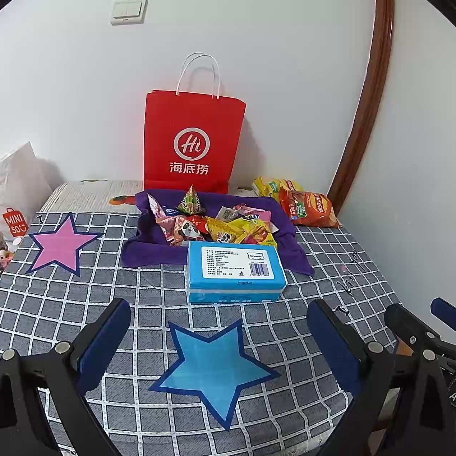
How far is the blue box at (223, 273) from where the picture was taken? 328 mm, roughly.
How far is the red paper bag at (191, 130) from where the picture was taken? 454 mm, roughly.
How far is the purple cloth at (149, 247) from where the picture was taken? 373 mm, roughly.
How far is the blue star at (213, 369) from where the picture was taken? 258 mm, roughly.
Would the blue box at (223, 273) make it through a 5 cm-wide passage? No
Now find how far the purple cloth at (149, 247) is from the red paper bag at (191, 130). It's about 277 mm.
